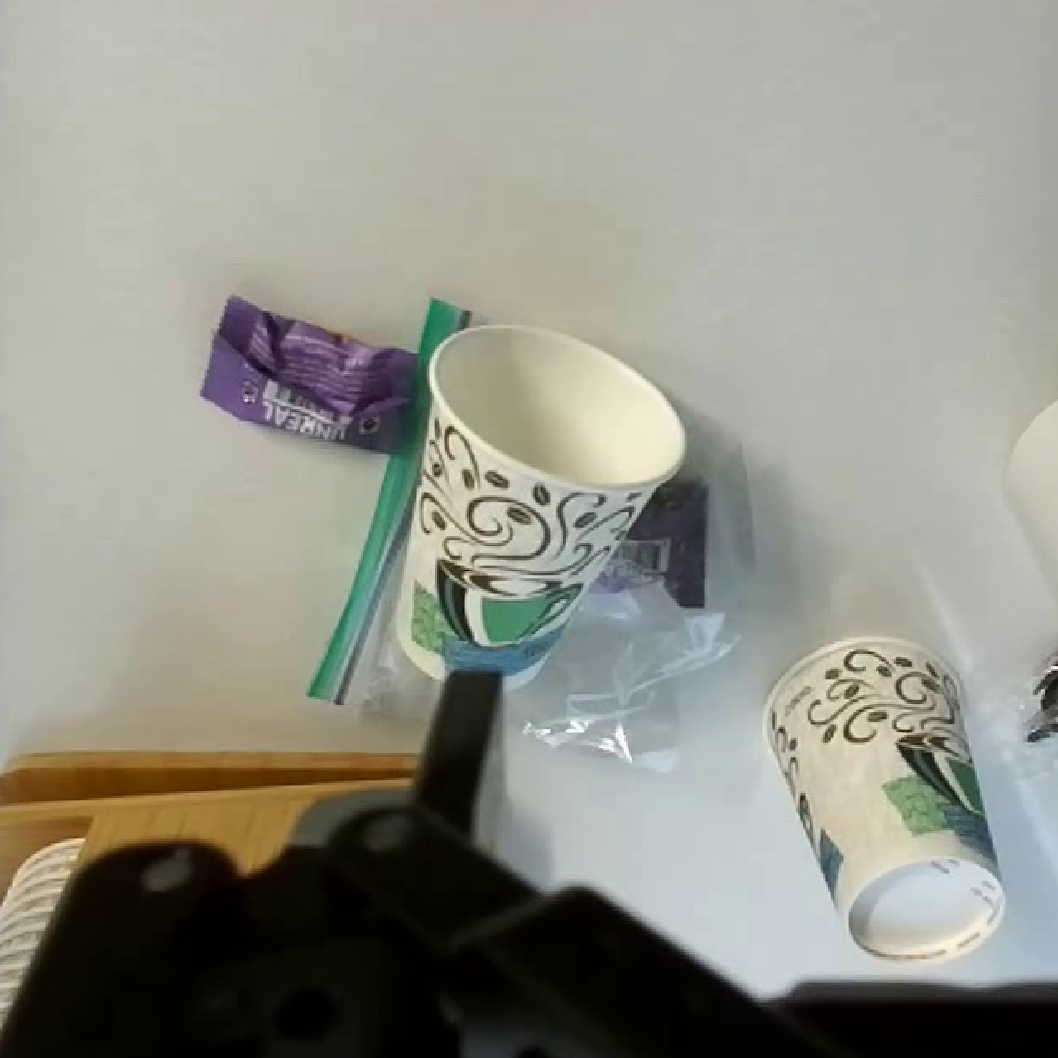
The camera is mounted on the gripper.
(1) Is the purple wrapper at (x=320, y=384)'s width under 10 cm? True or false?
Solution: true
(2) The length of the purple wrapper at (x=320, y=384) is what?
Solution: approximately 7.1 cm
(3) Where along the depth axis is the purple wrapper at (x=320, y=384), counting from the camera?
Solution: approximately 43.2 cm
